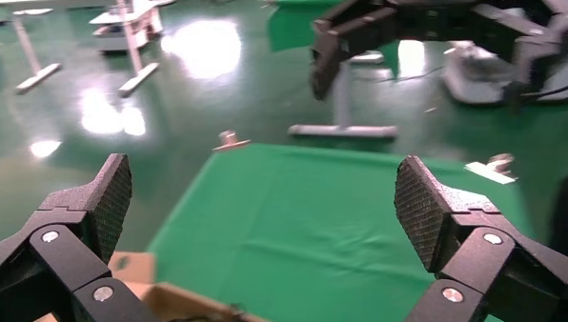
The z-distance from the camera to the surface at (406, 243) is 2.2 ft.
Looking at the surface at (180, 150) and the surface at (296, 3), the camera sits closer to the surface at (296, 3).
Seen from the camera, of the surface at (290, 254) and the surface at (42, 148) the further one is the surface at (42, 148).
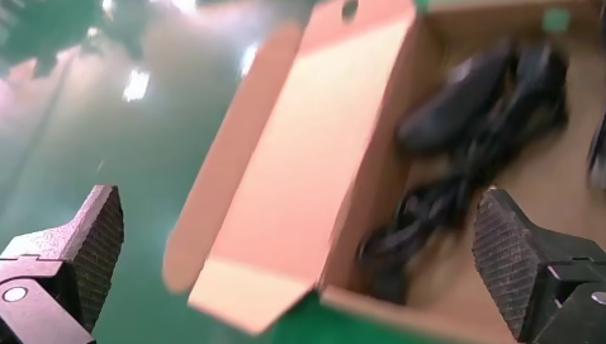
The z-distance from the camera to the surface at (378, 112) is 1.4 ft.
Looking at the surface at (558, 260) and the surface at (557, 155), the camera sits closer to the surface at (558, 260).
